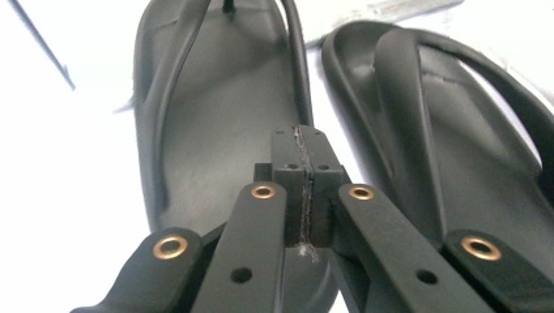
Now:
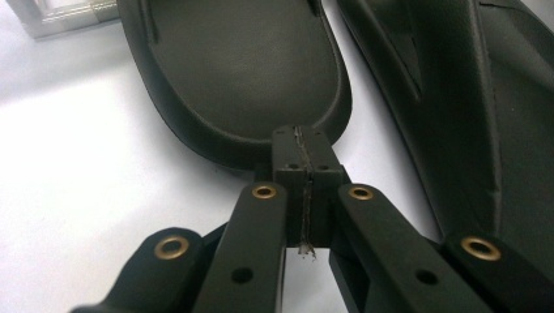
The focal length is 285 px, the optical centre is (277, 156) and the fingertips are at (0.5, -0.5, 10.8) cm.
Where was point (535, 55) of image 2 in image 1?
[487, 128]
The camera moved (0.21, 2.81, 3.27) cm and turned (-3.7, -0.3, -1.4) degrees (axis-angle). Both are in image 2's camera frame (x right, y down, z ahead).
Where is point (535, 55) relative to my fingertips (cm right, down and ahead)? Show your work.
Same point in image 1: (487, 128)
Lens distortion: small
Corrected for the turn = (487, 128) rotated by (3.7, 0.3, 1.4) degrees = (492, 114)
Disparity in y = 114 - 55 = 59 px
Pixels from centre = 114 - 156 = -42 px
Depth = (focal length × move down - pixels from centre × move ahead) / disparity = (285 × 2.81 - (-42) × 3.27) / 59 = (800.85 - (-137.34)) / 59 = 938.19 / 59 = 15.9 cm
Right of the camera = (x - centre x) × depth / focal length = (535 - 277) × 15.9 / 285 = 14.4 cm
Down from the camera = (y - centre y) × depth / focal length = (55 - 156) × 15.9 / 285 = -5.6 cm
From the fingertips = (right, down, depth) - fingertips = (14.4, -5.6, 15.9) - (0.5, -0.5, 10.8) = (13.9, -5.1, 5.1) cm
If I closed now, would that point be between the fingertips? no
